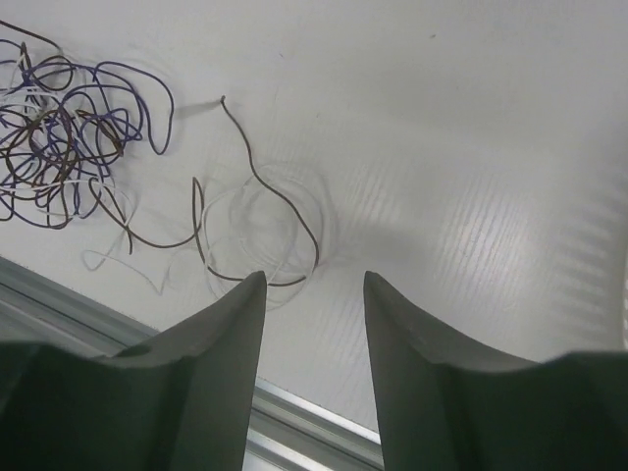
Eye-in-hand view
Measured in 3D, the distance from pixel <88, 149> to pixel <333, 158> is 0.20 m.
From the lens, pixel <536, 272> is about 0.23 m away.
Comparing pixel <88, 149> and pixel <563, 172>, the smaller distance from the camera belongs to pixel <563, 172>.
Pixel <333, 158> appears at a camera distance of 0.26 m.
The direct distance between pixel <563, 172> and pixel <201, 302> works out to 0.26 m.
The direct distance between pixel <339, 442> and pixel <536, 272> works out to 0.18 m.
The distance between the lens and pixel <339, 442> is 0.27 m.
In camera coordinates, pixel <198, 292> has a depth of 0.29 m.
